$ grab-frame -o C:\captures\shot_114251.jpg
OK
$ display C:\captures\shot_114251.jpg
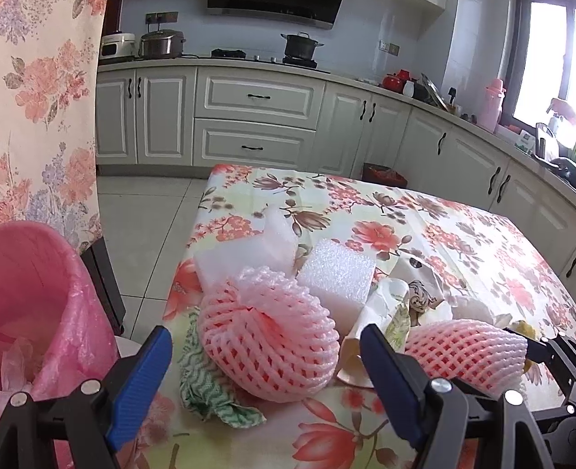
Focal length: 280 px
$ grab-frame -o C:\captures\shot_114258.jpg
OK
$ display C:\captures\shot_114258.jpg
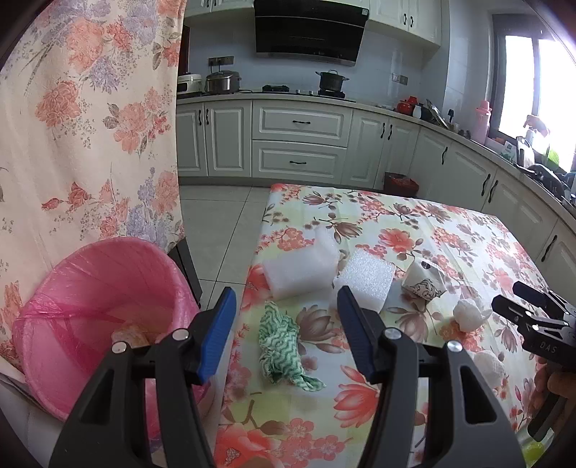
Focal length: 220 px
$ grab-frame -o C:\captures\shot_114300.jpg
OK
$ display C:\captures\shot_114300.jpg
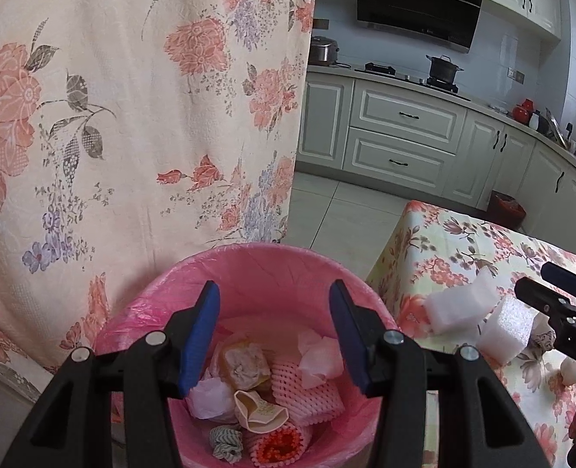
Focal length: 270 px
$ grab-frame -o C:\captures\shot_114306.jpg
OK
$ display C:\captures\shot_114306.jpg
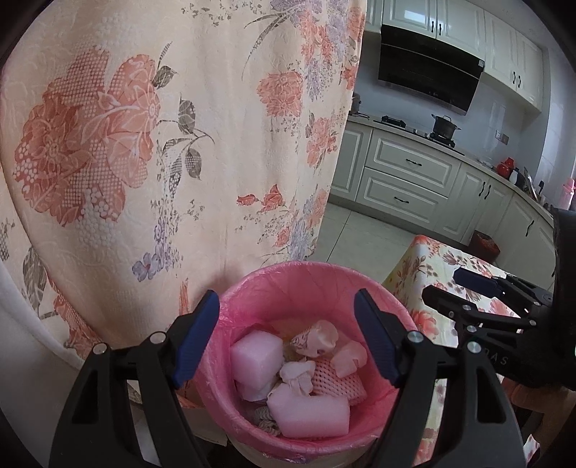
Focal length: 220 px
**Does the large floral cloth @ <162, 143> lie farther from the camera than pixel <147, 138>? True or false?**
true

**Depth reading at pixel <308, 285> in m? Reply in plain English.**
Approximately 0.31 meters.

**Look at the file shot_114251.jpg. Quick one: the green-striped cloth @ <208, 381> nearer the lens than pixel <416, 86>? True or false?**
true

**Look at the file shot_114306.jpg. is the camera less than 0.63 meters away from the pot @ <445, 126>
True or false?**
false

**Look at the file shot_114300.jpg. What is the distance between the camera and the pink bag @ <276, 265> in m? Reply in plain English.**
It's about 0.30 meters away.

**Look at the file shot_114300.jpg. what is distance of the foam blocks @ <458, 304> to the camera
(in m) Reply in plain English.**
Looks like 0.28 meters.

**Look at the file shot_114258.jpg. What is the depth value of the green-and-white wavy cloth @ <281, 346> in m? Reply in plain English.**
Around 0.19 meters.

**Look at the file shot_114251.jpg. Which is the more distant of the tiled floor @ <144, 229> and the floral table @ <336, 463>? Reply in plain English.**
The tiled floor is deeper.

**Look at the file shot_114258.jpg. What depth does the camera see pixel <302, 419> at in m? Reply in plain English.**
Roughly 0.16 meters.

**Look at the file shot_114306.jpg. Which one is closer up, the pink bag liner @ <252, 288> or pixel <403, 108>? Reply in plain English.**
It looks like the pink bag liner @ <252, 288> is nearer.

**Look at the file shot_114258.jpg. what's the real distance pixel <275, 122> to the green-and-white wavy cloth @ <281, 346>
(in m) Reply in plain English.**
Just about 1.61 meters.

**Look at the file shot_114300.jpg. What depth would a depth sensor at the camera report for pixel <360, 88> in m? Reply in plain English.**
Looks like 1.43 meters.

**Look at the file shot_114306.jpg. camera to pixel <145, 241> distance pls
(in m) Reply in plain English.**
It's 0.12 meters away.

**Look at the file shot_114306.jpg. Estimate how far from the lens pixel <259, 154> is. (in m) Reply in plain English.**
0.27 meters from the camera.

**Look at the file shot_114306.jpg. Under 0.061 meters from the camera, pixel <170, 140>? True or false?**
false

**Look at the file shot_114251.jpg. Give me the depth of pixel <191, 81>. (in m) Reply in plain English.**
Close to 1.39 meters.

